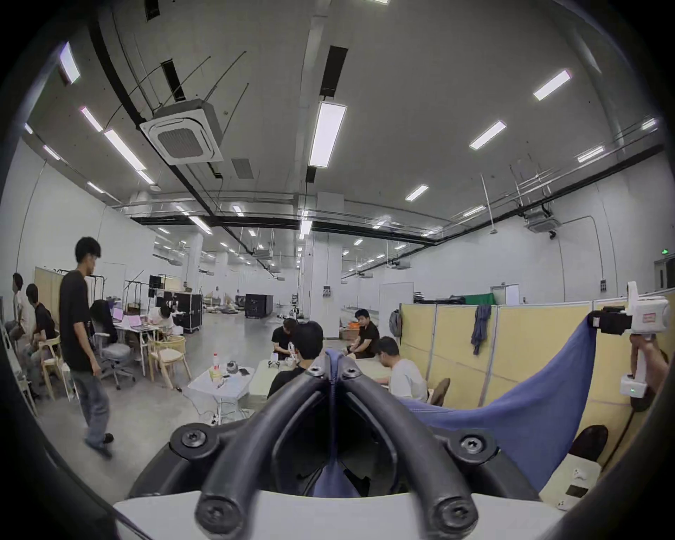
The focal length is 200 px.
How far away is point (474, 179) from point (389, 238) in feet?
11.944

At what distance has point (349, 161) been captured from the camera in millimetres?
5244

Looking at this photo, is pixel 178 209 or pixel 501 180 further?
pixel 178 209

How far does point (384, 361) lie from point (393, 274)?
784.3cm

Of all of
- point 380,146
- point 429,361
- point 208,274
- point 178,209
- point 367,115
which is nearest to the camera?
point 429,361

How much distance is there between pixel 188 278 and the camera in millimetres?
6291

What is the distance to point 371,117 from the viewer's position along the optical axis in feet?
11.856

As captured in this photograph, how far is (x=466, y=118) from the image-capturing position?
3.030 m

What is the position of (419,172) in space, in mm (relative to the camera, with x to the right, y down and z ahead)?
(2546, -3064, 5421)

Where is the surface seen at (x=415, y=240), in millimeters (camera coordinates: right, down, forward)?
(2843, -1105, 6935)

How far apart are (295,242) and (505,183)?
8.429 metres

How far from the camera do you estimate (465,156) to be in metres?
4.286

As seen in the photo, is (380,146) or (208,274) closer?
(380,146)

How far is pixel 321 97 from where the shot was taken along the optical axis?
3.036m

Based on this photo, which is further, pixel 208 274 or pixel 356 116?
pixel 208 274

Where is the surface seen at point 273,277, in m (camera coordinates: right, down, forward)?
(-2.773, 0.263, 8.318)

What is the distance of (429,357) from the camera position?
236.9 centimetres

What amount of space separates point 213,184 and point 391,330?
7.359 metres

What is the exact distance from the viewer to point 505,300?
656.9 centimetres

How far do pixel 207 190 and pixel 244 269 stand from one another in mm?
3670

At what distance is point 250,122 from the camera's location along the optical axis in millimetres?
3535

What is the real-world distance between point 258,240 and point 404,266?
6699mm

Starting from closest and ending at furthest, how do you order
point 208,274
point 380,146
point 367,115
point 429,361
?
1. point 429,361
2. point 367,115
3. point 380,146
4. point 208,274
